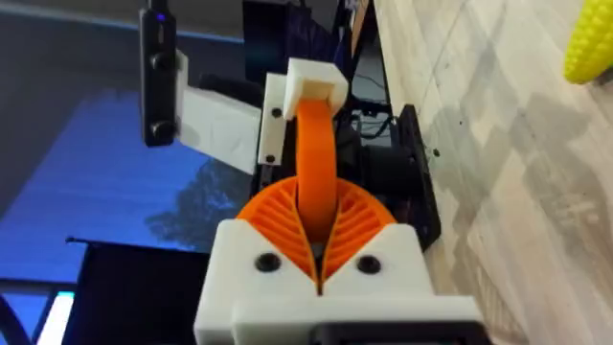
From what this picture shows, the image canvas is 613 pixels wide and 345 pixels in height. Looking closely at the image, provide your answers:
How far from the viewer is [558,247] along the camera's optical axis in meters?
0.22

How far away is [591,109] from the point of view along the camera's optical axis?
0.20m

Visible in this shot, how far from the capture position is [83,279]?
4.512 feet

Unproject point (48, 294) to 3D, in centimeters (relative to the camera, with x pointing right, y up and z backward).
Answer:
(-153.5, -74.6, -204.5)

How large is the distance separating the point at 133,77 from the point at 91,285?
83.62 inches

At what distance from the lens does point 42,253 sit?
2142 millimetres

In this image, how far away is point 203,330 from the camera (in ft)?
0.33

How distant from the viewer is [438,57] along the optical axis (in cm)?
41.9

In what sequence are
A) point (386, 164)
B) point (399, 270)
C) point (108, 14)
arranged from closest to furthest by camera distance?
point (399, 270), point (386, 164), point (108, 14)

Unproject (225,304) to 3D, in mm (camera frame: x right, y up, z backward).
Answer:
(-25, -41, -104)

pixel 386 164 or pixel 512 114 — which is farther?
pixel 386 164

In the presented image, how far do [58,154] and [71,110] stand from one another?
1.339ft

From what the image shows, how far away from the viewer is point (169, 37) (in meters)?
0.30

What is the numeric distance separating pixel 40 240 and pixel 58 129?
2.804 ft

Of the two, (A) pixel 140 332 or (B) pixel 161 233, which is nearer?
(A) pixel 140 332

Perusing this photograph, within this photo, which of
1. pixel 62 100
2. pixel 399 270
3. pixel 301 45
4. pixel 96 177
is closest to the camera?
pixel 399 270

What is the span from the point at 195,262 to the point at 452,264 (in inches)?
53.77

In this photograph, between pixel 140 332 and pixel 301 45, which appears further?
pixel 140 332

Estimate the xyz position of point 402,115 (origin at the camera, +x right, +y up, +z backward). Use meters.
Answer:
(0.128, 0.073, -0.490)

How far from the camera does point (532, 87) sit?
255 mm

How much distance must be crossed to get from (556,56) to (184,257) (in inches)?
60.21

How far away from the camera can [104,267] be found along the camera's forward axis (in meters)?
1.42

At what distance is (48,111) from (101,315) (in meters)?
2.04
